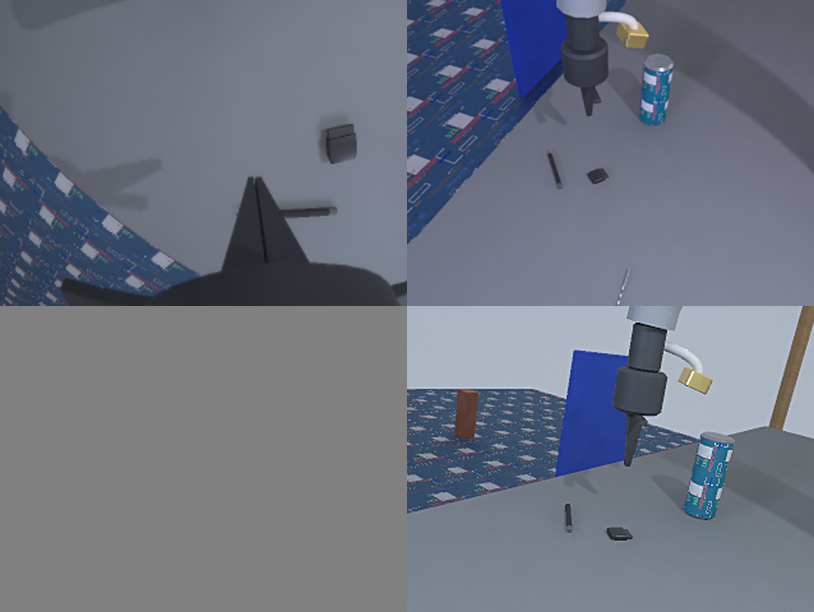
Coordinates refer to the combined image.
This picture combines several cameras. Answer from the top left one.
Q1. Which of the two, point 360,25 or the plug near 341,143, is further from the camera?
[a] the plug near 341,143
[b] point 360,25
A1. a

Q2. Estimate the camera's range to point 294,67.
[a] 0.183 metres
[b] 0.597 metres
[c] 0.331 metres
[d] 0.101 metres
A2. a

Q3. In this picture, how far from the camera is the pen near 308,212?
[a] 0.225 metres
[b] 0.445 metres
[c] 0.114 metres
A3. a

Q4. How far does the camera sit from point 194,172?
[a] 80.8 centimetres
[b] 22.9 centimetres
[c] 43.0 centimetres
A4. b

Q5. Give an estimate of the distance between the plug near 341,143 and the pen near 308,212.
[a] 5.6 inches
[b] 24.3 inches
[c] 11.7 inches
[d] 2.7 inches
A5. d

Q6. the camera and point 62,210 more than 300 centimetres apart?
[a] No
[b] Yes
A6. a

